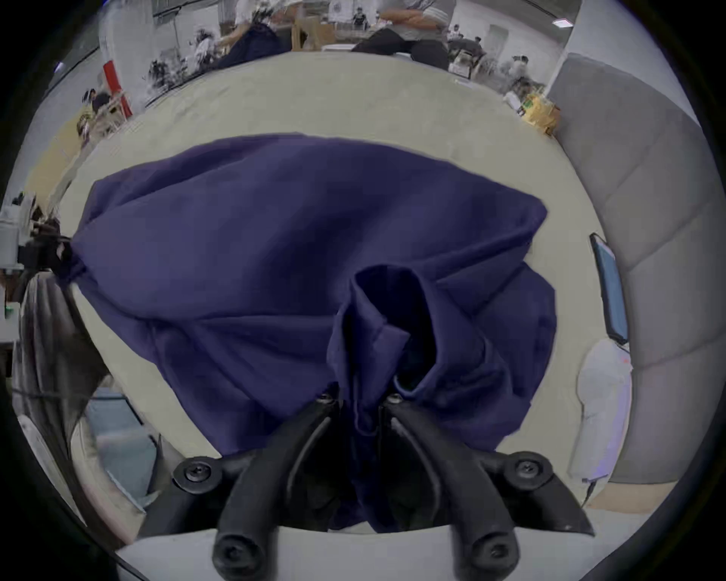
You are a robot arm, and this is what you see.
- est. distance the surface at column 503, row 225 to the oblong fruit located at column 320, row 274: not found
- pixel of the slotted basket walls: not in view
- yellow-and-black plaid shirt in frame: 0
